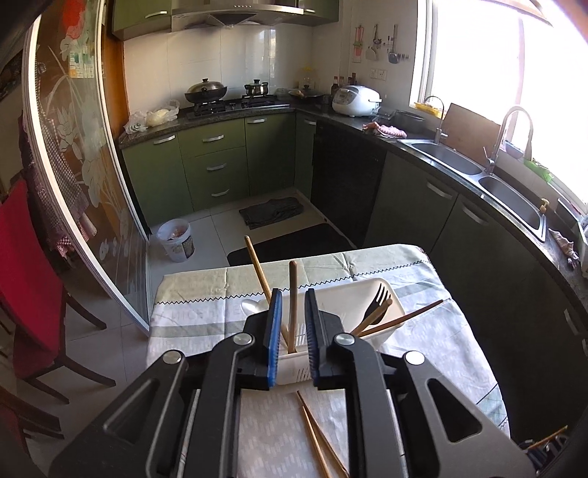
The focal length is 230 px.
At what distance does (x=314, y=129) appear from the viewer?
1381 millimetres

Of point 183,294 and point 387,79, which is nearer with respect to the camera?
point 183,294

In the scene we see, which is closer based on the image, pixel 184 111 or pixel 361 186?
pixel 361 186

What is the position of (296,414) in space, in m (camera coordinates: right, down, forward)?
(0.006, 0.242, 0.247)

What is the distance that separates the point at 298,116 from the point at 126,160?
125.1 centimetres

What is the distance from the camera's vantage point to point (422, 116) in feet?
3.752

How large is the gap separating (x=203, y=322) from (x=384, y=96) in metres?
1.772

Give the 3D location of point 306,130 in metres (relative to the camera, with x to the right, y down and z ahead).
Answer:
(0.104, -0.783, 1.467)

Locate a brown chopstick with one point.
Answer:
(292,305)

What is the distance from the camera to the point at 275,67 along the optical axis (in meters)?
1.637

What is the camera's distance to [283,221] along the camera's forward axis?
171.3cm

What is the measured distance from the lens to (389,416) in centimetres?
4.2

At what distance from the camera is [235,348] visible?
71 mm

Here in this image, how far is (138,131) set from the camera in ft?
3.889

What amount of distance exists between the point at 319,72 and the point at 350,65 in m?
0.359

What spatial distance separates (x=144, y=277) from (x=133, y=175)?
27.40 inches

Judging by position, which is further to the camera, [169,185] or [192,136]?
[169,185]

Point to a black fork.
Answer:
(379, 300)

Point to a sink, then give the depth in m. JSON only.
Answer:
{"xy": [476, 169], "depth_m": 0.837}

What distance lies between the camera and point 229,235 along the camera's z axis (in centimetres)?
159.4

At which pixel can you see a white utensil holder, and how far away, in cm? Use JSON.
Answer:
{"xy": [342, 294], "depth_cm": 23.5}
